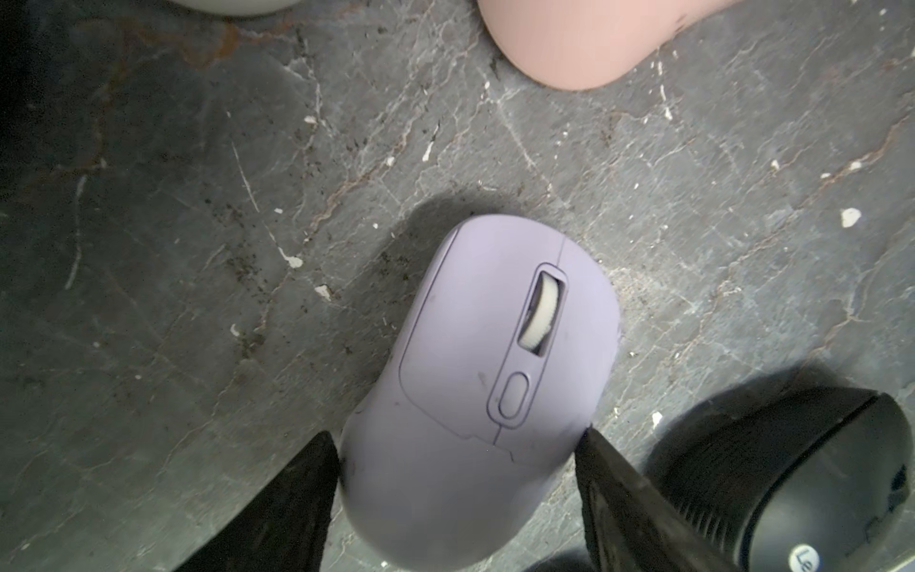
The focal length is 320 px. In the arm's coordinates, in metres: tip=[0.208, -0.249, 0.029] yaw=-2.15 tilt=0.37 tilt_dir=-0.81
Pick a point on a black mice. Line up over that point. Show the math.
Black mice: at (789, 489)
Where the gripper would land: (452, 419)
Offset right in the image ≈ 0.100 m
Offset up in the image ≈ -0.012 m
Image right, in the arm's axes = (cos(yaw), sin(yaw)) = (cos(-2.15), sin(-2.15)) = (-0.547, -0.837)
Image up, in the arm's axes = (-sin(yaw), cos(yaw)) = (0.837, -0.547)
Move = offset right * image right + offset up * image up = 0.100 * (-0.547, -0.837) + (-0.012) * (0.837, -0.547) = (-0.065, -0.077) m
New position = tip + move = (0.208, -0.249) + (-0.065, -0.077) = (0.143, -0.326) m
Distance to move = sqrt((-0.065)^2 + (-0.077)^2) = 0.101 m
Lined up already (within 0.02 m)? 0.101 >= 0.02, so no
